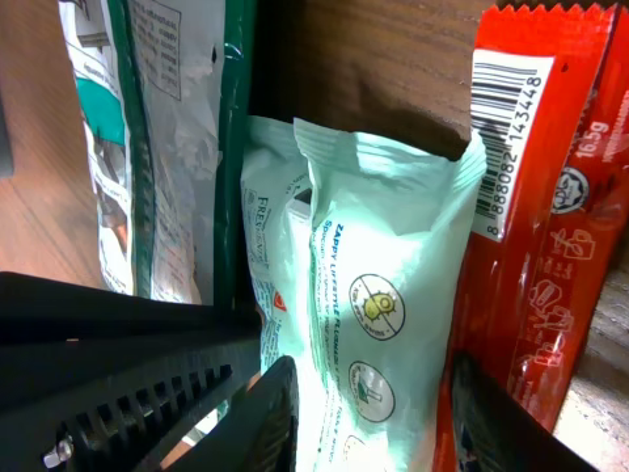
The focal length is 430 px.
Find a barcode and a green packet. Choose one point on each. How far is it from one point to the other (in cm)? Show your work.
Barcode: at (507, 74), depth ≈ 7.6 cm
Green packet: at (357, 243), depth ≈ 9.1 cm
Offset in the image plane ≈ 4.1 cm
Depth offset = 9.1 − 7.6 = 1.5 cm
Straight-line distance = √(offset in the image plane² + depth offset²) = √(4.1² + 1.5²) = 4.4 cm
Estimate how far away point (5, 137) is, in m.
0.328
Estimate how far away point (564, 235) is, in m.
0.075
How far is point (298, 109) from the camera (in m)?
0.120
